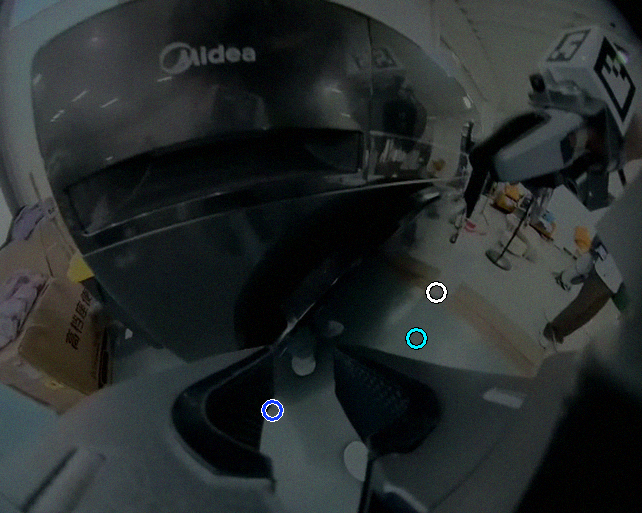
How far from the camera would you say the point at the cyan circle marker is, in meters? 0.807 m
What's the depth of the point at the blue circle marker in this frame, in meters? 0.511 m
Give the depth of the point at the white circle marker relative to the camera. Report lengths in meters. 1.052 m
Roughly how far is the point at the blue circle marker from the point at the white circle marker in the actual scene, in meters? 1.112 m
